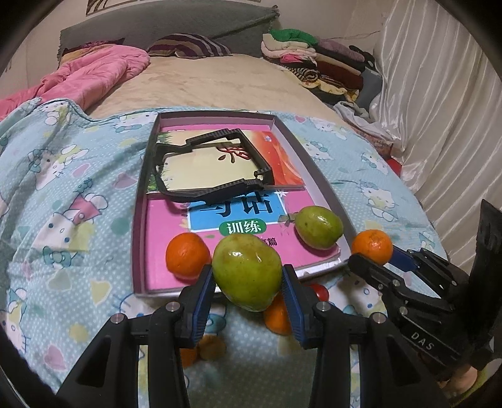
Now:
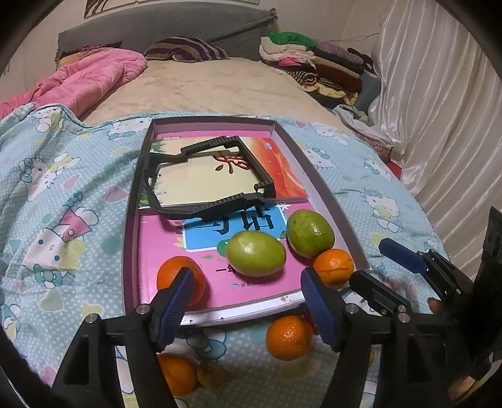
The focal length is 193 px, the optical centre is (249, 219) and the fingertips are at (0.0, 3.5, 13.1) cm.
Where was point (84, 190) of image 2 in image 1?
[94, 178]
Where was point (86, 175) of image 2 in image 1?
[95, 164]
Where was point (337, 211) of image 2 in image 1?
[332, 198]
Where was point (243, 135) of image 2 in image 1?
[245, 128]
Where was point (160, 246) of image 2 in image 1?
[167, 226]
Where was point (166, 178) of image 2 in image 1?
[172, 166]
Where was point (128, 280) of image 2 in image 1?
[136, 258]
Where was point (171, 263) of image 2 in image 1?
[177, 242]
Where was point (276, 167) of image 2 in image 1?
[275, 158]
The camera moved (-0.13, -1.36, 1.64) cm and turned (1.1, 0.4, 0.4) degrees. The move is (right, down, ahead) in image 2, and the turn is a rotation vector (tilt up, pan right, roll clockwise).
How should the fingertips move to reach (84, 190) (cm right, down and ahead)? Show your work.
In image 1: (94, 178)
Lens distortion: too large to triangulate
Estimated depth ≈ 16.6 cm
Right of the camera ≈ -19.7 cm
Down from the camera ≈ -3.4 cm
Offset = (right, down, depth) - fingertips = (-19.7, -3.4, 16.6) - (0.0, 3.5, 13.1) = (-19.7, -6.9, 3.5) cm
Between the fingers? no
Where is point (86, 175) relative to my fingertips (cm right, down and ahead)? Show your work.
In image 1: (95, 164)
Lens distortion: too large to triangulate
Estimated depth ≈ 19.0 cm
Right of the camera ≈ -22.4 cm
Down from the camera ≈ -6.1 cm
Offset = (right, down, depth) - fingertips = (-22.4, -6.1, 19.0) - (0.0, 3.5, 13.1) = (-22.4, -9.6, 5.9) cm
Between the fingers? no
